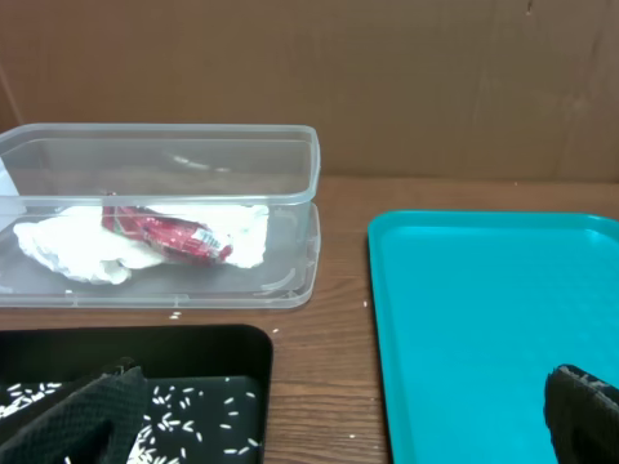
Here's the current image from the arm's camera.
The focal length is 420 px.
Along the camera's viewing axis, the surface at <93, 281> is 37.6cm out.
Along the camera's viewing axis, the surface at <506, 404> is 27.4cm out.
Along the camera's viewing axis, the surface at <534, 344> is 31.9cm out.
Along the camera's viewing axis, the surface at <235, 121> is 59.4cm out.
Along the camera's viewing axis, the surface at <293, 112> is 57.9cm out.
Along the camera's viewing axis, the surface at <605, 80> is 52.0cm out.
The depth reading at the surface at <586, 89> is 52.7cm.
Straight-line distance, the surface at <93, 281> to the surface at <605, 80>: 64.4cm.
